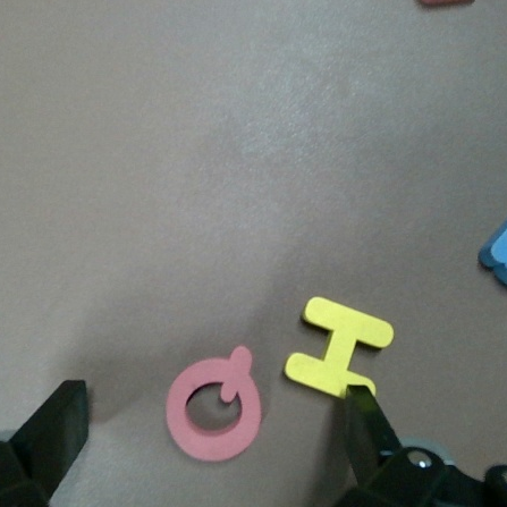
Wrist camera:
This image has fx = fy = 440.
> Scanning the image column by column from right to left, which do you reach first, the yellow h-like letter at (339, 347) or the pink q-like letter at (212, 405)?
the yellow h-like letter
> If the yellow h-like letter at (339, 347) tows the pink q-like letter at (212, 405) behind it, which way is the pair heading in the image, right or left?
right
